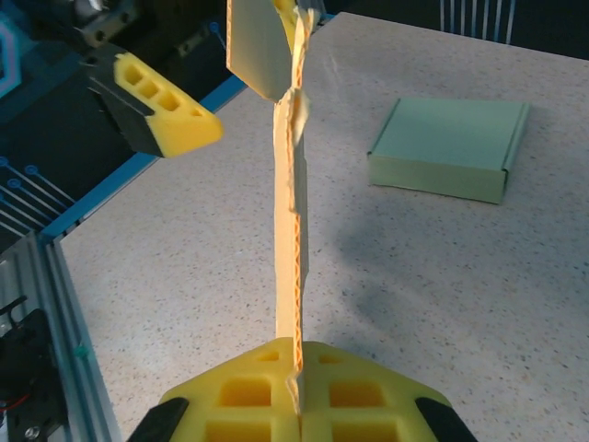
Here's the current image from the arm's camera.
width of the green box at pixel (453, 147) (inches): 5.9
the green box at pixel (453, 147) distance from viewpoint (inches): 15.3
